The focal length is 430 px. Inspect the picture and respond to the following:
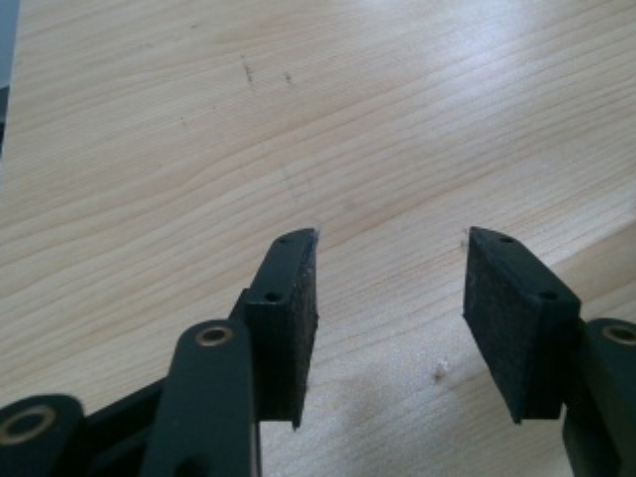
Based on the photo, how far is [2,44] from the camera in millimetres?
1244

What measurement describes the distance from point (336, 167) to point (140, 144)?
0.114 metres

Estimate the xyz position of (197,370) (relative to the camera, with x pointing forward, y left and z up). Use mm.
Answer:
(64, 17, -19)

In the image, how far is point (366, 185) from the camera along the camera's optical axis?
7.62 inches

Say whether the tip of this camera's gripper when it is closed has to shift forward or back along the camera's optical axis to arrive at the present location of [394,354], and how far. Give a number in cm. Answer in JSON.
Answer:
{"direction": "forward", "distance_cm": 3.7}

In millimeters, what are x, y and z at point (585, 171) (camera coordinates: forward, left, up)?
(173, -113, 28)

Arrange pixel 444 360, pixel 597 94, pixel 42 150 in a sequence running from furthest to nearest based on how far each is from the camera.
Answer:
pixel 42 150 > pixel 597 94 > pixel 444 360

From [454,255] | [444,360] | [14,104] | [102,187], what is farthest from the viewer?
[14,104]

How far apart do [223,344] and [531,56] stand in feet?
0.738

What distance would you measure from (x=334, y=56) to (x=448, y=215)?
0.130m

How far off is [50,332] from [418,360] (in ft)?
0.493

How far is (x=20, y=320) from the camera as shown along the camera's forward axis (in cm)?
19.2

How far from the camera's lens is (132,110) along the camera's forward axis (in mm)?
260

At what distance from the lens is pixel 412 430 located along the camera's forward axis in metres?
0.136

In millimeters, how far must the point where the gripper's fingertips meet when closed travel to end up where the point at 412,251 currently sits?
62

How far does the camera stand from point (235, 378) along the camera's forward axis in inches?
2.43

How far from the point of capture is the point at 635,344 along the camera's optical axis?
6.2cm

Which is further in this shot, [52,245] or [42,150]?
[42,150]

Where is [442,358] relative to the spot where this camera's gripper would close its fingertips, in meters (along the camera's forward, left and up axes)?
(0.033, -0.025, -0.034)

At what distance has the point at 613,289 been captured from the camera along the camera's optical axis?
0.475ft

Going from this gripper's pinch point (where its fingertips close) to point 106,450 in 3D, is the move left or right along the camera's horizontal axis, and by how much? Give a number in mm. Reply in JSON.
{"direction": "left", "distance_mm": 48}

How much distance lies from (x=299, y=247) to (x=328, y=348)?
0.072 metres

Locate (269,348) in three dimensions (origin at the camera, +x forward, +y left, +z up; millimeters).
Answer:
(77, 8, -19)

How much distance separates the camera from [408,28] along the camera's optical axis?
0.251m

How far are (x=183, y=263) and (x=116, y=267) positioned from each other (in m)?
0.032

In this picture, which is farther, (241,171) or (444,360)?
(241,171)

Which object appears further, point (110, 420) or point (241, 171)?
point (241, 171)
